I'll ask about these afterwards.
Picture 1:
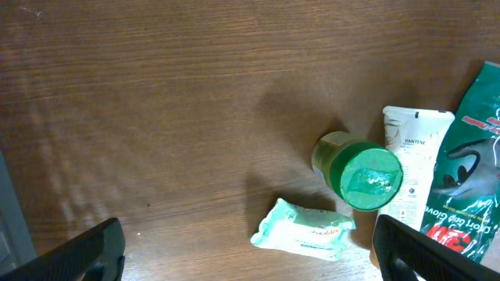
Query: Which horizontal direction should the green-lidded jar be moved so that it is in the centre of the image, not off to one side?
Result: Left
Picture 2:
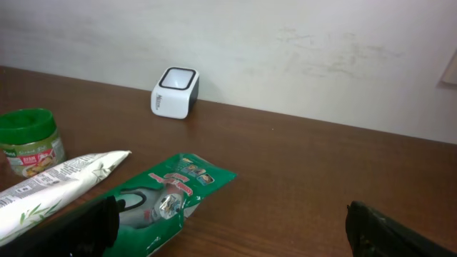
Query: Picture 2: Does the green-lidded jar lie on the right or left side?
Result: Left
